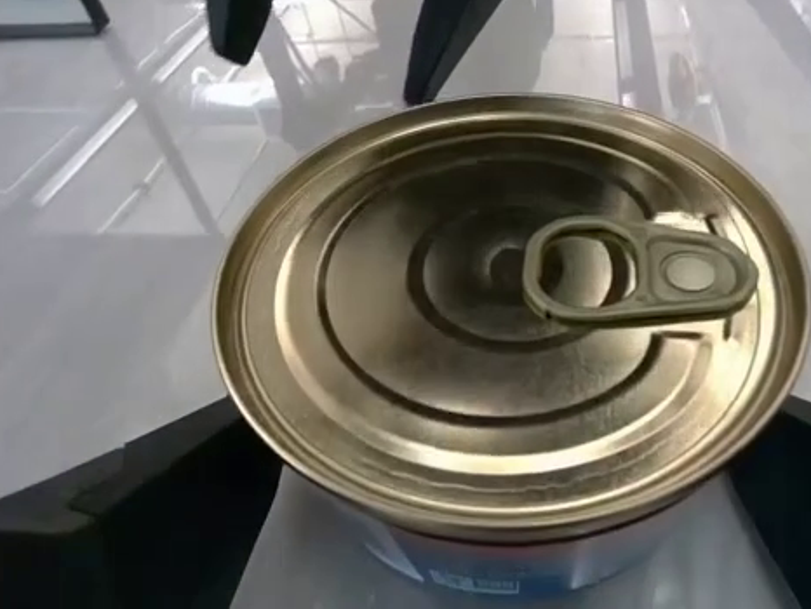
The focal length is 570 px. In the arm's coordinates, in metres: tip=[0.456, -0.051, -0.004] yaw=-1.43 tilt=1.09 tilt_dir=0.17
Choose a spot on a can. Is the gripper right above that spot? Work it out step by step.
Can: at (512, 296)
Where the gripper would land: (506, 399)
Gap right in the picture ~ 0.001 m
Gap up in the picture ~ -0.004 m
Picture right, in the arm's axes = (cos(yaw), sin(yaw)) = (cos(-1.43), sin(-1.43)) = (0.140, -0.990)
Picture up, in the arm's axes = (-sin(yaw), cos(yaw)) = (0.990, 0.140)
Move = gap right * picture right + gap up * picture up = 0.001 * (0.140, -0.990) + (-0.004) * (0.990, 0.140) = (-0.004, -0.002) m
New position = tip + move = (0.456, -0.051) + (-0.004, -0.002) = (0.452, -0.053) m
Length of the move = sqrt((-0.004)**2 + (-0.002)**2) = 0.004 m
Lined up (within 0.02 m)? 0.004 < 0.02, so yes
